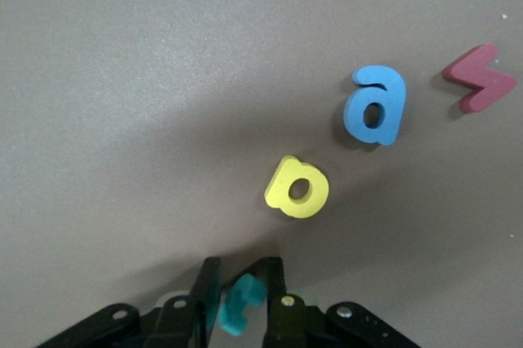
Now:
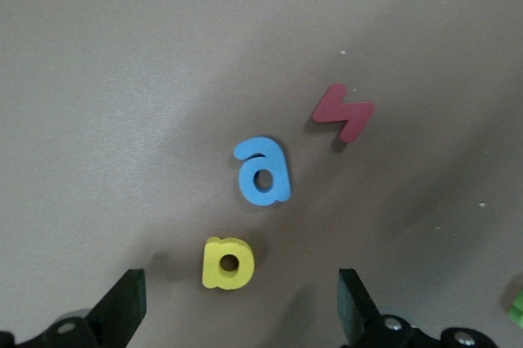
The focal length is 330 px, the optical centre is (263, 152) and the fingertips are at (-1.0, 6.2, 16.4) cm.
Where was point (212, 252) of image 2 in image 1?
[289, 169]
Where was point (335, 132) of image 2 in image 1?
[459, 97]
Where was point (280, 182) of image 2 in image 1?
[389, 124]
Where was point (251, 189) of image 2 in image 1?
[358, 119]
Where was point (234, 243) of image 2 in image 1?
[316, 169]
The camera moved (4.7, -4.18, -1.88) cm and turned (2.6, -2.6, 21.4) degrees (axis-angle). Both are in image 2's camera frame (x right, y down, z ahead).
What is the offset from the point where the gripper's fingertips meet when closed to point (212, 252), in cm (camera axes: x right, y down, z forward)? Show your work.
In image 1: (289, 169)
Lens distortion: small
Corrected for the turn = (289, 169) rotated by (-2.6, 2.6, -21.4) degrees = (311, 170)
Disparity in x = 311 - 212 = 99 px
Pixels from centre = 311 - 263 = 48 px
Depth = (focal length · move right - pixels from centre · move ahead) / disparity = (330 · 4.7 - 48 · (-1.88)) / 99 = (1551 - (-90.24)) / 99 = 1641.24 / 99 = 16.6 cm
Right of the camera = (x - centre x) · depth / focal length = (212 - 263) · 16.6 / 330 = -2.6 cm
Down from the camera = (y - centre y) · depth / focal length = (252 - 152) · 16.6 / 330 = 5.0 cm
Offset = (right, down, depth) - fingertips = (-2.6, 5.0, 16.6) - (-1.0, 6.2, 16.4) = (-1.6, -1.2, 0.2) cm
If I closed now, would that point be between the fingertips? maybe
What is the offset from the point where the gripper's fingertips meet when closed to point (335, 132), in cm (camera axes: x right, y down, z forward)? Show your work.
In image 1: (459, 97)
Lens distortion: small
Corrected for the turn = (459, 97) rotated by (-2.6, 2.6, -21.4) degrees = (445, 39)
Disparity in x = 445 - 335 = 110 px
Pixels from centre = 445 - 263 = 182 px
Depth = (focal length · move right - pixels from centre · move ahead) / disparity = (330 · 4.7 - 182 · (-1.88)) / 110 = (1551 - (-342.16)) / 110 = 1893.16 / 110 = 17.2 cm
Right of the camera = (x - centre x) · depth / focal length = (335 - 263) · 17.2 / 330 = 3.8 cm
Down from the camera = (y - centre y) · depth / focal length = (132 - 152) · 17.2 / 330 = -1.0 cm
Offset = (right, down, depth) - fingertips = (3.8, -1.0, 17.2) - (-1.0, 6.2, 16.4) = (4.8, -7.2, 0.8) cm
If I closed now, would that point be between the fingertips? no
